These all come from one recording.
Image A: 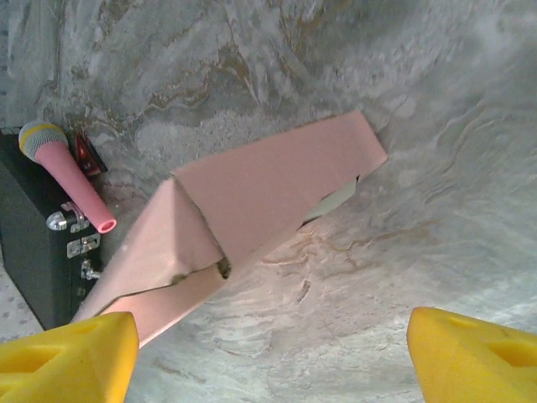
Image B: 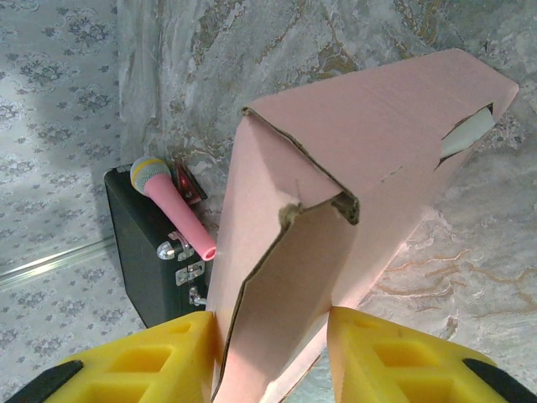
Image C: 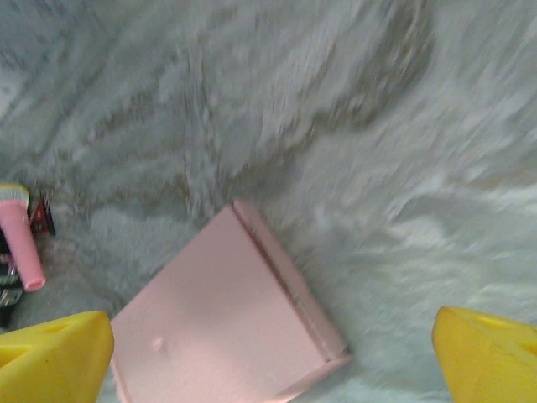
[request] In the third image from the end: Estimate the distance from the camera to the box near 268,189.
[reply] 108 mm
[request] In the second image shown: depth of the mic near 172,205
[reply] 403 mm
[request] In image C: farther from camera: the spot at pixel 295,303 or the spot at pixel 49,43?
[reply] the spot at pixel 49,43
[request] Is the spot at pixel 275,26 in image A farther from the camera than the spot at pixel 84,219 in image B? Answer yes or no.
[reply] no
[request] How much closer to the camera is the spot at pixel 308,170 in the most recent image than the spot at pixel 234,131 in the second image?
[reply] 43 mm
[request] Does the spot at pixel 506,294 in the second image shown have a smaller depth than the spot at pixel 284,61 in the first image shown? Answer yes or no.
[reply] yes
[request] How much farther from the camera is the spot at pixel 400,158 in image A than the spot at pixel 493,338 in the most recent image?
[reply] 108 mm
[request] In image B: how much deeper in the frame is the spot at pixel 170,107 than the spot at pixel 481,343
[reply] 213 mm
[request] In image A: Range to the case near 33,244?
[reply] 429 mm
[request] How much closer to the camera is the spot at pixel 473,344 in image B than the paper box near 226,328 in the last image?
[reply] 60 mm
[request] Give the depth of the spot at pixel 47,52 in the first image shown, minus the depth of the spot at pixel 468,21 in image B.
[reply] 258 mm
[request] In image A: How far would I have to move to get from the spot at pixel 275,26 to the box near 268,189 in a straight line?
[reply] 141 mm
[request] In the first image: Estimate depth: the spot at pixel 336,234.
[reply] 218 mm
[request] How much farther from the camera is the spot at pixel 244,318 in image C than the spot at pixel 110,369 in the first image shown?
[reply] 158 mm
